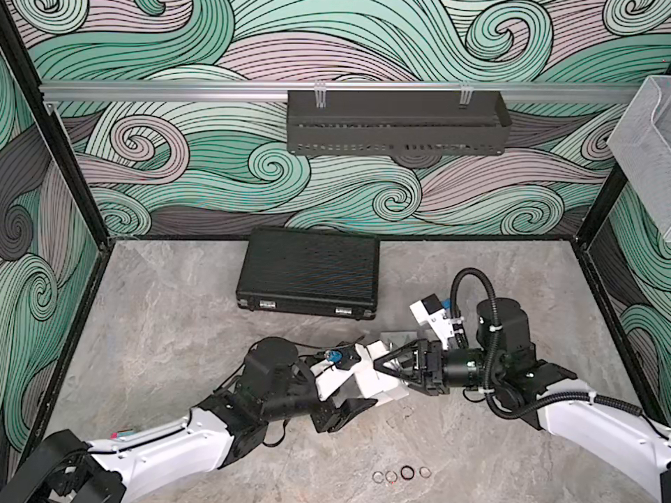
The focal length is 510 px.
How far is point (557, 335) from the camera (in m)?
1.05
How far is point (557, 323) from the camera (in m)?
1.08
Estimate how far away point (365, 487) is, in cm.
86.0
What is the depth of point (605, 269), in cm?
120.2
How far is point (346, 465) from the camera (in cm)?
88.4
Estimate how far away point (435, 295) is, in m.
0.79
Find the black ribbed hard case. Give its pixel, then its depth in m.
(303, 280), 1.125 m
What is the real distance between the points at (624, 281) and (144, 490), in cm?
107.6
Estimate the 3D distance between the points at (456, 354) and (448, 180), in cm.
55.2
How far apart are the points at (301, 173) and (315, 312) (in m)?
0.32
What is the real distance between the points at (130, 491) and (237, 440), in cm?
16.0
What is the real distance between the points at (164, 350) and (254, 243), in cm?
31.3
